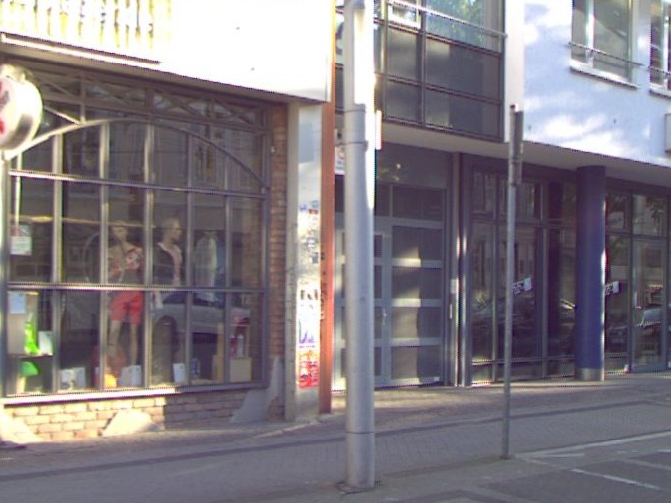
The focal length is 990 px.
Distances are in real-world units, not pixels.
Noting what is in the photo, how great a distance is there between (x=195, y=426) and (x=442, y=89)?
5.89m

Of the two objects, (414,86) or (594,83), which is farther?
(594,83)

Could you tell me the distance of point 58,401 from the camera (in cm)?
959

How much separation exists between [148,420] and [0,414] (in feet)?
5.65

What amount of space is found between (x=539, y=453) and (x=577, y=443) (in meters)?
0.90

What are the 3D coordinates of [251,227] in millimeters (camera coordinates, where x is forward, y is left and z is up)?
(11812, 1028, 277)

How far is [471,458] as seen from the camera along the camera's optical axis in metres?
9.09

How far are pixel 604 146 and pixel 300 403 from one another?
739cm

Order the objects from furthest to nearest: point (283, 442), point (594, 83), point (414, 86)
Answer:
point (594, 83)
point (414, 86)
point (283, 442)

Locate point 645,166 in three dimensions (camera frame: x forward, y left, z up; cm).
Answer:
(1828, -553, 145)

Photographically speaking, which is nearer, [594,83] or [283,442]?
[283,442]

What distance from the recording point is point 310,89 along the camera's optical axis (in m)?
11.2

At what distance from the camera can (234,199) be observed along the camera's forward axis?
39.1 ft

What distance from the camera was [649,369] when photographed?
18466mm

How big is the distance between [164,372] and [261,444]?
1.79 m

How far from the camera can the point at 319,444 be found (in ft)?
31.1

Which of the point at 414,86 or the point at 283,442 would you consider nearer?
the point at 283,442

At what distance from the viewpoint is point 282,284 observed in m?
11.4

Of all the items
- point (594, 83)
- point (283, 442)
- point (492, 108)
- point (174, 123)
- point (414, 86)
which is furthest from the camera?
point (594, 83)

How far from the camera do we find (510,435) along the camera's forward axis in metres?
9.36

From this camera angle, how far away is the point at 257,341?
11663 mm

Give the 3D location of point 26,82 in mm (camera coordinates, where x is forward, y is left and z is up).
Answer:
(9407, 2999, 1571)

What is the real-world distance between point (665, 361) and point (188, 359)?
12386 millimetres
